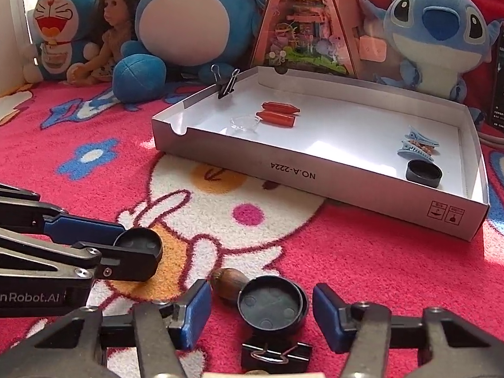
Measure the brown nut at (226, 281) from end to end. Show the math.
True span ≈ 1.8 cm
Opposite edges: (218, 296), (234, 268)
Apparent span = √((234 − 218)² + (296 − 268)²) = 32 px
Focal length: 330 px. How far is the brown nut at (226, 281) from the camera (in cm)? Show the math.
Distance = focal length × true span ÷ apparent span = 330 × 1.8 ÷ 32 = 18.6 cm
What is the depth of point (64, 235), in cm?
17.6
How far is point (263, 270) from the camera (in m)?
0.20
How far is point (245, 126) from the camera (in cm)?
35.2
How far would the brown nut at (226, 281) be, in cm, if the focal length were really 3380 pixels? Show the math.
Distance = focal length × true span ÷ apparent span = 3380 × 1.8 ÷ 32 = 190.1 cm
